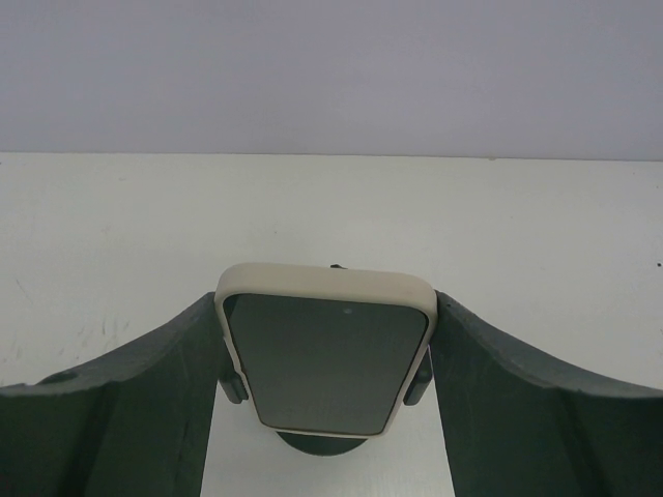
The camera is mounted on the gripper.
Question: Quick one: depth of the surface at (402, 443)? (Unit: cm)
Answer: 34.0 centimeters, roughly.

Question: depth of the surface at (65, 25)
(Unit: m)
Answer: I'd estimate 0.362 meters.

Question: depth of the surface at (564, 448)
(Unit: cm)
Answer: Roughly 6.1 centimeters from the viewpoint.

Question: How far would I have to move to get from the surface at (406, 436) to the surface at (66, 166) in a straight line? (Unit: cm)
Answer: About 47.7 centimeters apart.

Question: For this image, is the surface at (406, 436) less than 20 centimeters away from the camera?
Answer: no

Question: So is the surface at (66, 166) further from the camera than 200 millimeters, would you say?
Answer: yes

